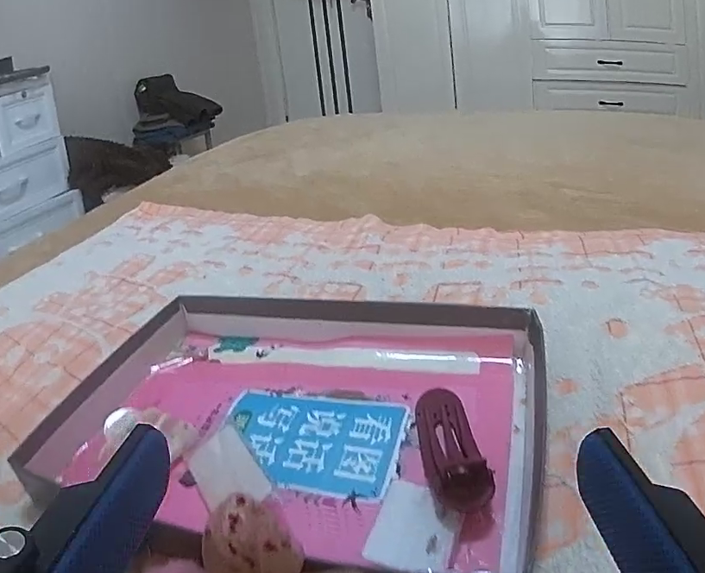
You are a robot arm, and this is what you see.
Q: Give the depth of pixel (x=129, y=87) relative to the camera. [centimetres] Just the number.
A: 229.7
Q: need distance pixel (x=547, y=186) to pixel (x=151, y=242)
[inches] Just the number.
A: 23.6
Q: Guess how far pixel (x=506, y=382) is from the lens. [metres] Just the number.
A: 0.354
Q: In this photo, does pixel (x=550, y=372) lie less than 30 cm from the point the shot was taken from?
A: Nope
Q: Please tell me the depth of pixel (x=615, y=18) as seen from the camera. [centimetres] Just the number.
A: 210.1
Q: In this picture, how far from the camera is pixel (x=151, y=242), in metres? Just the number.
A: 0.715
